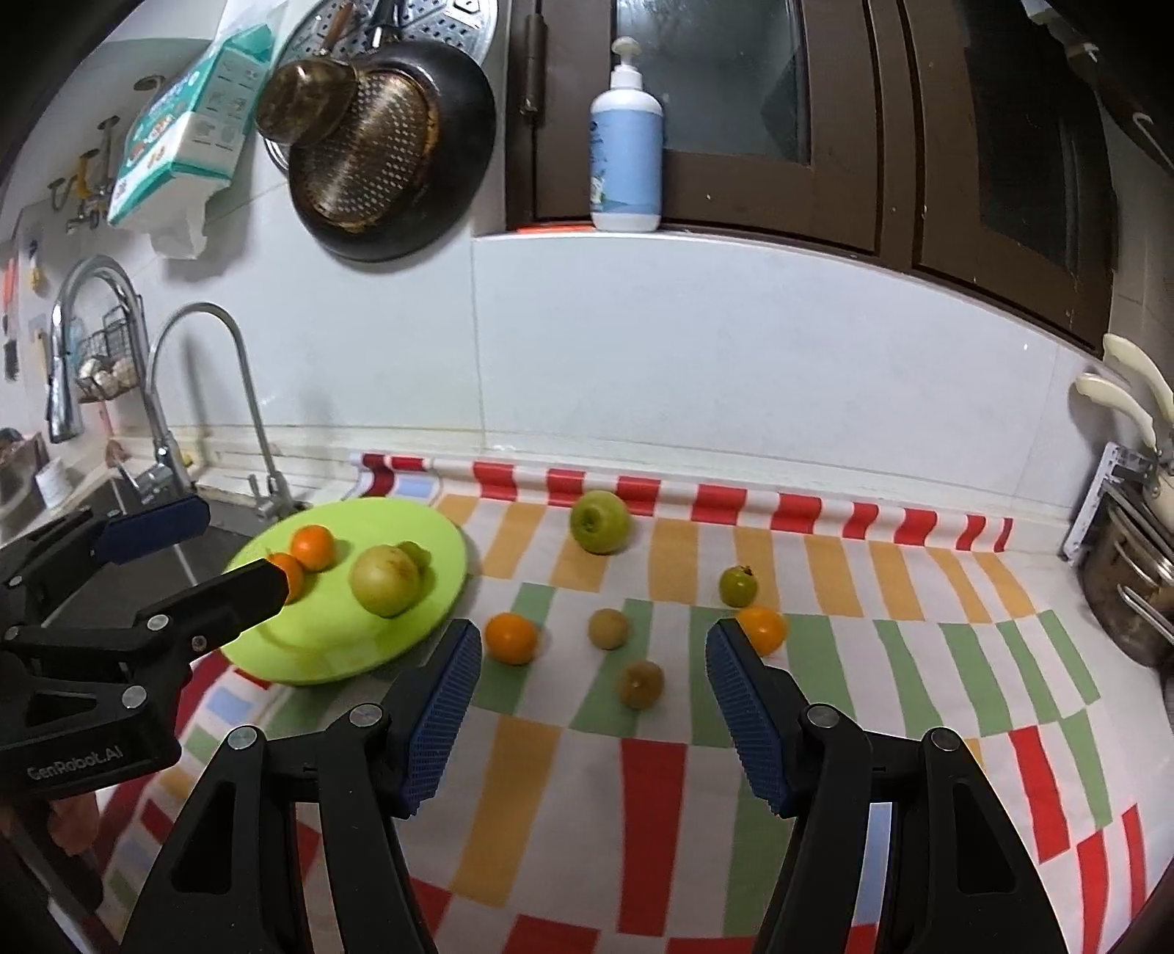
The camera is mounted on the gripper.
Horizontally in the image, the green plate seen at (323, 637) is, relative to the brown round fruit seen at (609, 624), to the left.
Distance to the camera of the green plate seen at (323, 637), compared with the tap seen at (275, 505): closer.
Left/right direction to push the green plate seen at (323, 637) to the green apple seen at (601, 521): right.
In this photo, the way the tap must go, left or right, to reach the green apple is right.
